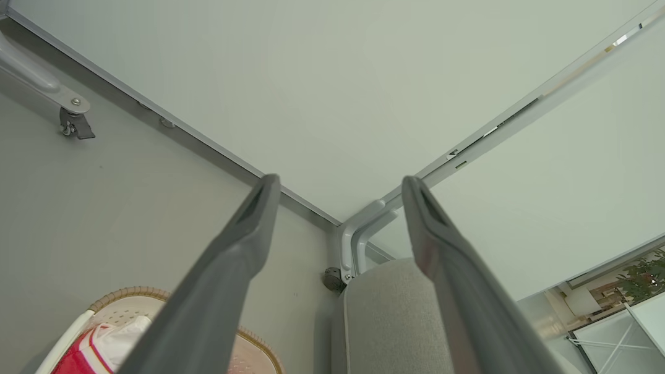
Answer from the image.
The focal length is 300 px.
How do the point at (253, 233) and the point at (322, 250) compare, which is closer to the camera?
Answer: the point at (253, 233)
Distance of the point at (420, 112) relative to the point at (450, 68) (cm)?
Answer: 11.7 cm
how far is it the point at (568, 252) to the point at (253, 233)
In cm, please.
Answer: 144.8 cm
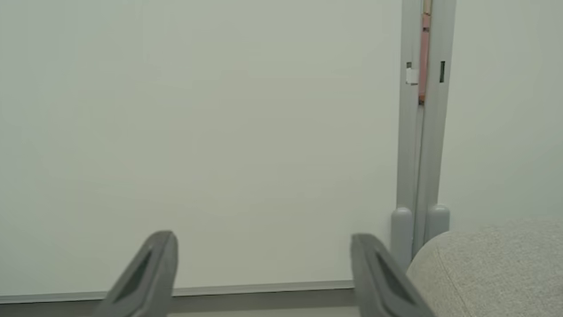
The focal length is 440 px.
Distance of the point at (253, 222) relative to the point at (552, 27) (cm)?
Answer: 59.0 cm
how far is it the point at (467, 131) to the point at (49, 194)
In cm, please.
Answer: 78.5 cm
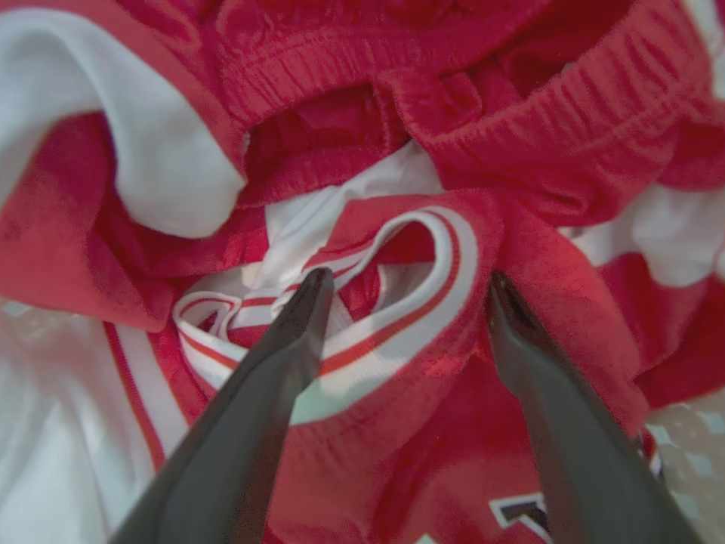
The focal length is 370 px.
Distance of the point at (593, 409) relative to the point at (578, 32) (cm)?
Answer: 9.9 cm
how far is it the point at (615, 187) to the point at (78, 242)
In cm, please.
Answer: 13.0 cm
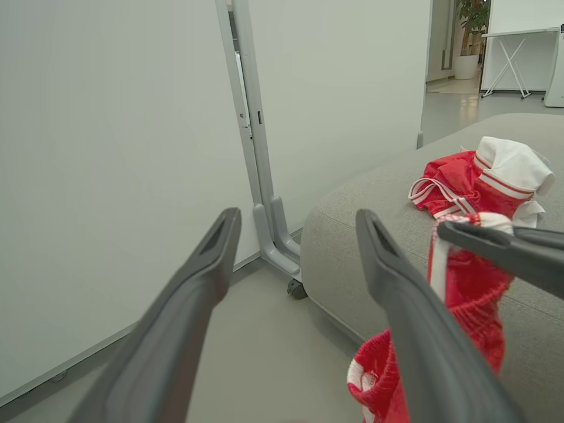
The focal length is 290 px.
Distance of the point at (489, 91) relative to the point at (400, 130) (cm)?
Answer: 288.7 cm
how far is it the point at (346, 128) to the point at (78, 151)
In cm, please.
Answer: 79.2 cm
